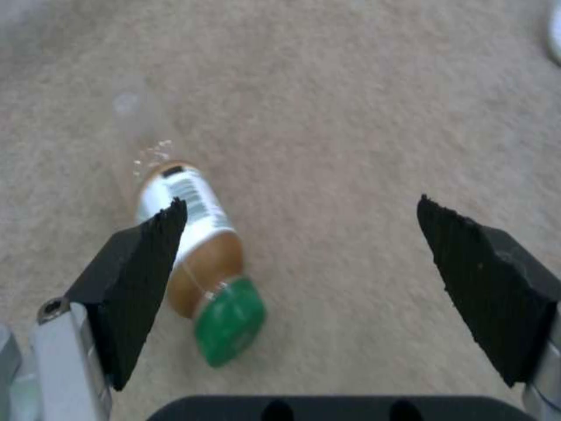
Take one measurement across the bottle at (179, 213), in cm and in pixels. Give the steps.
Actual size ≈ 23.8 cm
Edge pixels: (122, 82), (240, 352)
Size in pixels = sqrt((240 - 122)^2 + (352 - 82)^2) = 295 px
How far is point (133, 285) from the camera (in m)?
0.081
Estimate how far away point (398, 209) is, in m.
0.219
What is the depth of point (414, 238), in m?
0.209
